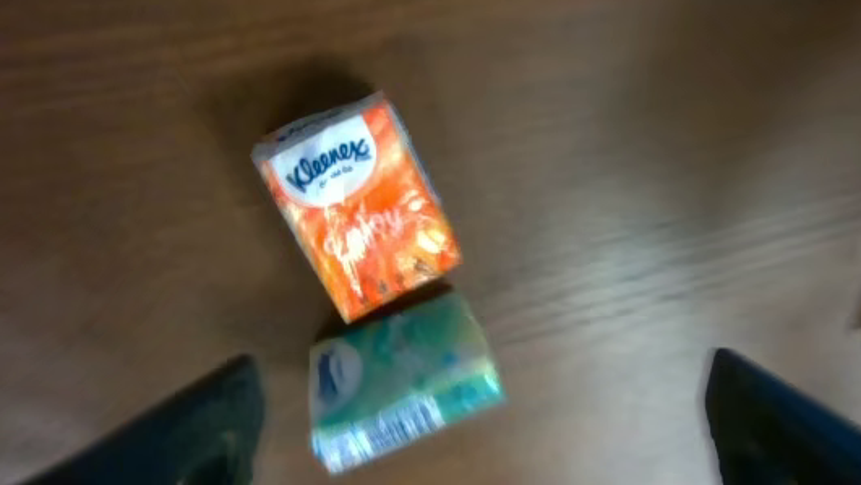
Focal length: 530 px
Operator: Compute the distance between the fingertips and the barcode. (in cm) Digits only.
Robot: 12.6
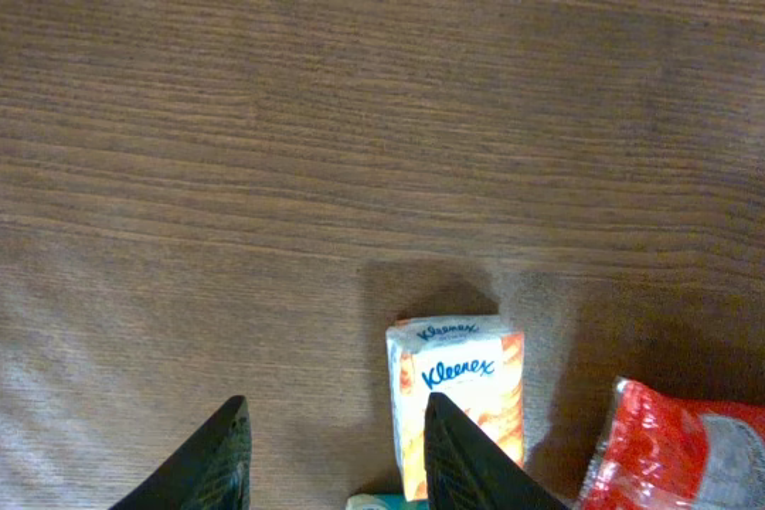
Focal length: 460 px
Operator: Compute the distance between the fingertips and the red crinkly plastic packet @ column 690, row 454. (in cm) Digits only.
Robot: 17.4
